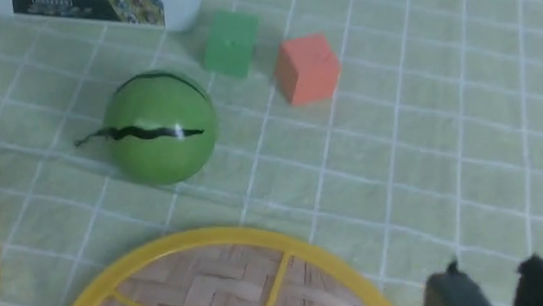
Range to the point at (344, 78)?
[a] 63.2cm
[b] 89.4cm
a

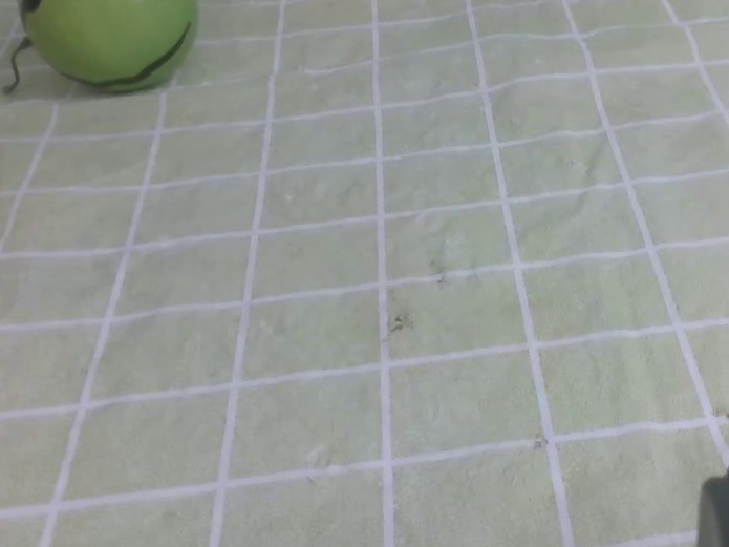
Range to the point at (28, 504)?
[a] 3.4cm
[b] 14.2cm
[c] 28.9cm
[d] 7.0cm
c

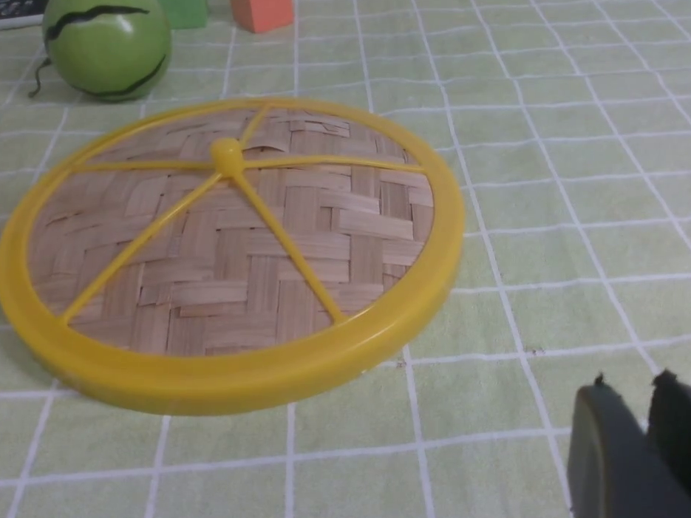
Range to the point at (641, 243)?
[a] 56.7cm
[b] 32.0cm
b

